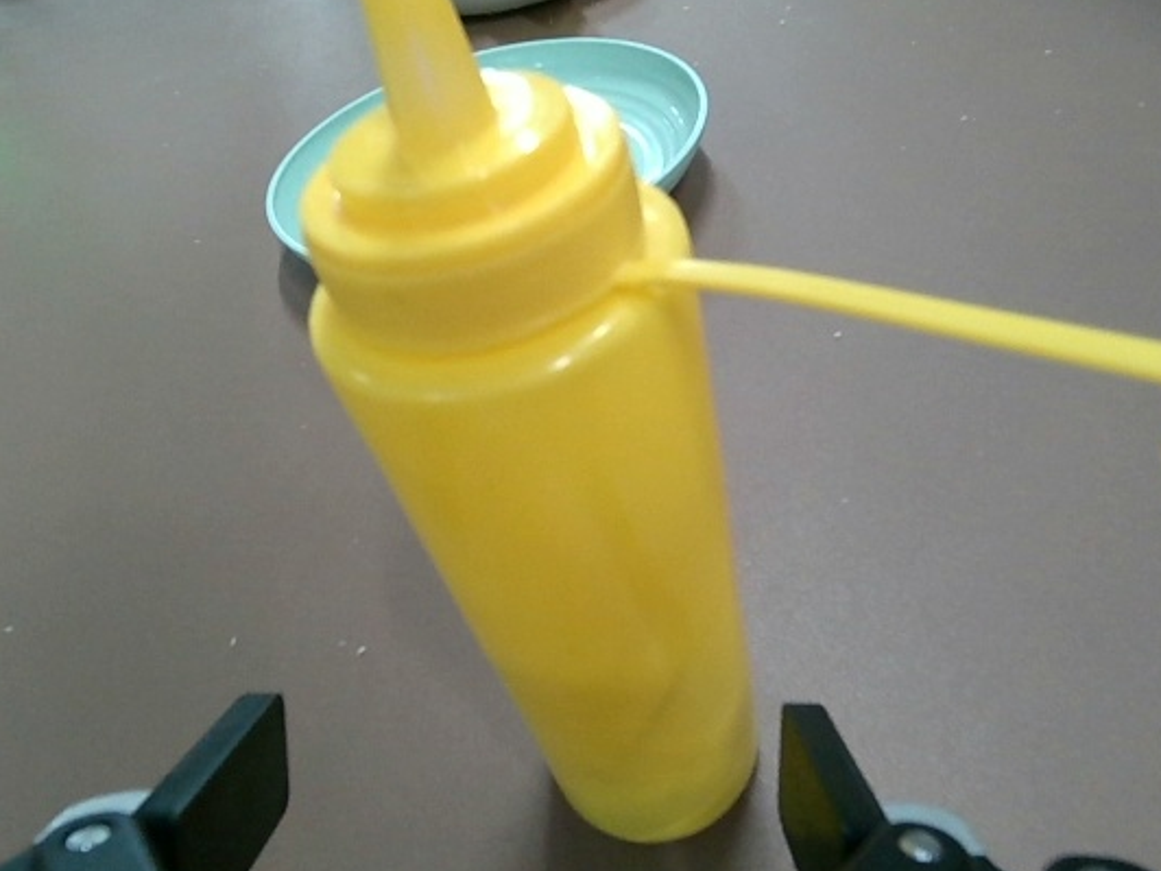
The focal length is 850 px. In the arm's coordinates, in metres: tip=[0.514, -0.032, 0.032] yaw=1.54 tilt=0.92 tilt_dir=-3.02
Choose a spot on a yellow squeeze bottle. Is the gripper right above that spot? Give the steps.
Yellow squeeze bottle: at (527, 396)
Spot straight below the gripper: (541, 719)
Offset right in the picture: about 0.022 m
Offset up in the picture: about -0.011 m, ignoring height (the point only appears above the landing spot because of the viewpoint)
Picture right, in the arm's axes = (cos(yaw), sin(yaw)) = (cos(1.54), sin(1.54)) = (0.031, 1.000)
Picture up, in the arm's axes = (-sin(yaw), cos(yaw)) = (-1.000, 0.031)
Move = offset right * picture right + offset up * picture up = 0.022 * (0.031, 1.000) + (-0.011) * (-1.000, 0.031) = (0.012, 0.022) m
Goal = tip + move = (0.514, -0.032) + (0.012, 0.022) = (0.526, -0.010) m
Length of the move = sqrt(0.012^2 + 0.022^2) = 0.025 m
Lined up (within 0.02 m)? 0.025 >= 0.02, so no
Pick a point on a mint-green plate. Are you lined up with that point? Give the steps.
Mint-green plate: at (657, 92)
Spot straight below the gripper: (541, 719)
Offset right in the picture: about 0.040 m
Offset up in the picture: about 0.310 m
Picture right, in the arm's axes = (cos(yaw), sin(yaw)) = (cos(1.54), sin(1.54)) = (0.031, 1.000)
Picture up, in the arm's axes = (-sin(yaw), cos(yaw)) = (-1.000, 0.031)
Move = offset right * picture right + offset up * picture up = 0.040 * (0.031, 1.000) + 0.310 * (-1.000, 0.031) = (-0.309, 0.050) m
Goal = tip + move = (0.514, -0.032) + (-0.309, 0.050) = (0.205, 0.018) m
Length of the move = sqrt((-0.309)^2 + 0.050^2) = 0.313 m
Lined up (within 0.02 m)? 0.313 >= 0.02, so no
